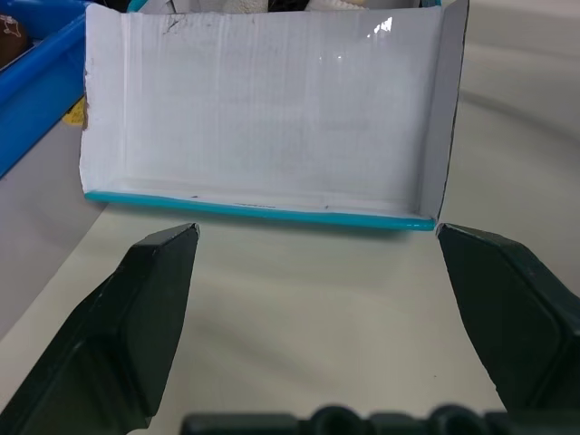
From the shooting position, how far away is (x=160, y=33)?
10.05 inches

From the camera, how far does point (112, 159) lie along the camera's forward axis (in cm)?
26.5

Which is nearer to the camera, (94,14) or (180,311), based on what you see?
(180,311)

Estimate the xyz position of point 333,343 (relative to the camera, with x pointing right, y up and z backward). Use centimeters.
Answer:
(2.5, -7.2, -20.5)

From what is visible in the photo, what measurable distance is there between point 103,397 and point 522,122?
12.98 inches

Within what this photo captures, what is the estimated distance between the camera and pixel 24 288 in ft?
0.800

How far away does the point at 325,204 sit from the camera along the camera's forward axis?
25.2 cm

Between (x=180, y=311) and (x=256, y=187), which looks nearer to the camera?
(x=180, y=311)

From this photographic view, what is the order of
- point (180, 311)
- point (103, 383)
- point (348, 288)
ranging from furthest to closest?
point (348, 288), point (180, 311), point (103, 383)

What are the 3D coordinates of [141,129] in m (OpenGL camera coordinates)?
(-0.111, 0.066, -0.265)

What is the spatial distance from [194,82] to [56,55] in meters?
0.136

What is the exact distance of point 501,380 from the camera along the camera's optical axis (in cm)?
7.3

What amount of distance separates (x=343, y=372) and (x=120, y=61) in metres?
0.258

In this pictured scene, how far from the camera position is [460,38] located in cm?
20.5

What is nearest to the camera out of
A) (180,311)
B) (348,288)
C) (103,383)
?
(103,383)

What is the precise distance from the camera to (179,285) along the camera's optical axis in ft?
0.286

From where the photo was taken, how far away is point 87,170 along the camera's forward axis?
25.8 cm

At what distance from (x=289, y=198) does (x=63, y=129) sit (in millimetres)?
230

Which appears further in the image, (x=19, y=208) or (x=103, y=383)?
(x=19, y=208)

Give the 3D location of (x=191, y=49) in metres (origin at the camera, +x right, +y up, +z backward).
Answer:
(-0.071, 0.121, -0.255)

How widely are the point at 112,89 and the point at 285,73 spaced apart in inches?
4.98

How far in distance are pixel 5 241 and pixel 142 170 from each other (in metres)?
0.116

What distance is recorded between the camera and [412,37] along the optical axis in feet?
0.737
